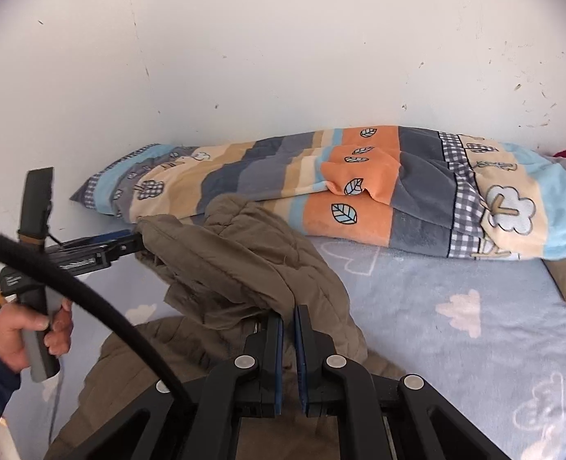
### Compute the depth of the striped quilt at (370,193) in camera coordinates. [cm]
43.6 centimetres.

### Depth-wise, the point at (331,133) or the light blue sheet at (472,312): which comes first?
The light blue sheet at (472,312).

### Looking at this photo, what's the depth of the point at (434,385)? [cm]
23.8 centimetres.

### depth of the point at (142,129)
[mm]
990 millimetres.

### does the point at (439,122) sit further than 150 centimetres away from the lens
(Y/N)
N.

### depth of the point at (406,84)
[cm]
63.1 centimetres.

